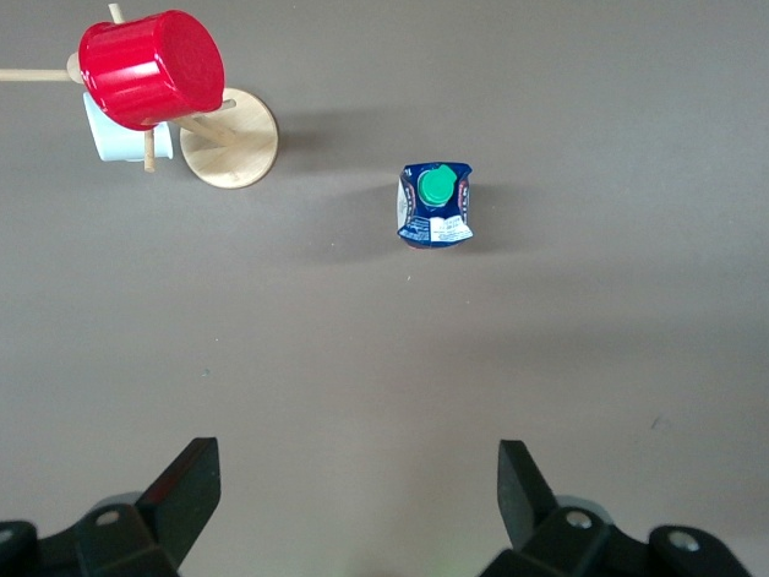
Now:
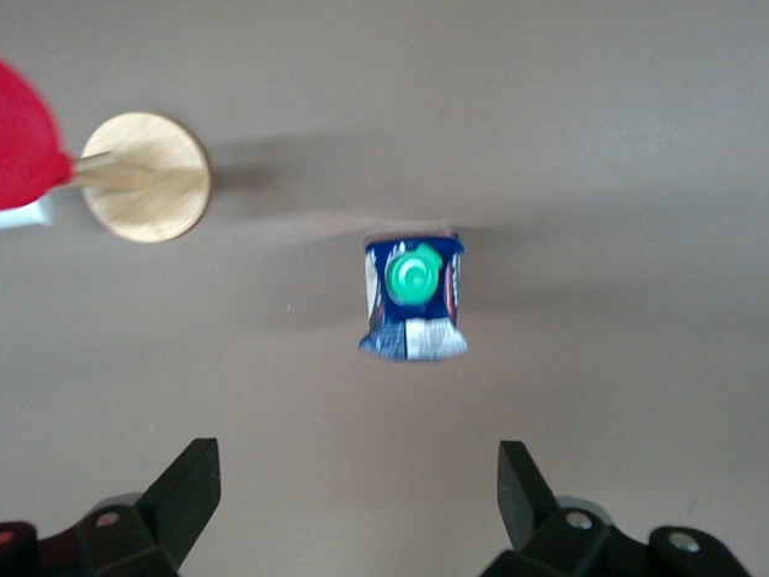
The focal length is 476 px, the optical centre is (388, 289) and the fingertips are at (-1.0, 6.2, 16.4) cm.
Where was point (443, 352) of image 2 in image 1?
[456, 239]
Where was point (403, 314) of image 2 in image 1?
[428, 212]
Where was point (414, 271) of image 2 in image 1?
[437, 182]
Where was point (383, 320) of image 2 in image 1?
[415, 216]
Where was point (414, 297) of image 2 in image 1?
[436, 199]
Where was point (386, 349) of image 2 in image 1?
[416, 235]
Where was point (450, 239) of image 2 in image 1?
[462, 164]
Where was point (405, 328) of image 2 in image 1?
[430, 222]
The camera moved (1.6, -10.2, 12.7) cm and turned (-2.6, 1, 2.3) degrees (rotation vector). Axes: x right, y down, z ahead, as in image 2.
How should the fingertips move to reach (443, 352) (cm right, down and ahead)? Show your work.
Same point in image 1: (456, 239)
Lens distortion: small
With the camera's turn undone = (456, 239) rotated by (2.6, -1, -2.3) degrees = (445, 215)
Shift in y = 215 - 352 = -137 px
Pixels from centre = 215 - 289 = -74 px
Depth = (focal length * move down - pixels from centre * move ahead) / shift = (476 * (-10.2) - (-74) * 12.7) / (-137) = (-4855.2 - (-939.8)) / (-137) = -3915.4 / (-137) = 28.6 cm
Right of the camera = (x - centre x) * depth / focal length = (443 - 388) * 28.6 / 476 = 3.3 cm
Down from the camera = (y - centre y) * depth / focal length = (352 - 289) * 28.6 / 476 = 3.8 cm
From the fingertips = (right, down, depth) - fingertips = (3.3, 3.8, 28.6) - (-1.0, 6.2, 16.4) = (4.3, -2.4, 12.2) cm
Between the fingers? no
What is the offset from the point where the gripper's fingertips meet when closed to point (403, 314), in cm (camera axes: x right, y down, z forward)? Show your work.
Same point in image 1: (428, 212)
Lens distortion: small
With the camera's turn undone = (428, 212) rotated by (2.6, -1, -2.3) degrees = (416, 188)
Shift in y = 188 - 314 = -126 px
Pixels from centre = 188 - 289 = -101 px
Depth = (focal length * move down - pixels from centre * move ahead) / shift = (476 * (-10.2) - (-101) * 12.7) / (-126) = (-4855.2 - (-1282.7)) / (-126) = -3572.5 / (-126) = 28.4 cm
Right of the camera = (x - centre x) * depth / focal length = (403 - 388) * 28.4 / 476 = 0.9 cm
Down from the camera = (y - centre y) * depth / focal length = (314 - 289) * 28.4 / 476 = 1.5 cm
From the fingertips = (right, down, depth) - fingertips = (0.9, 1.5, 28.4) - (-1.0, 6.2, 16.4) = (1.9, -4.7, 12.0) cm
Between the fingers? no
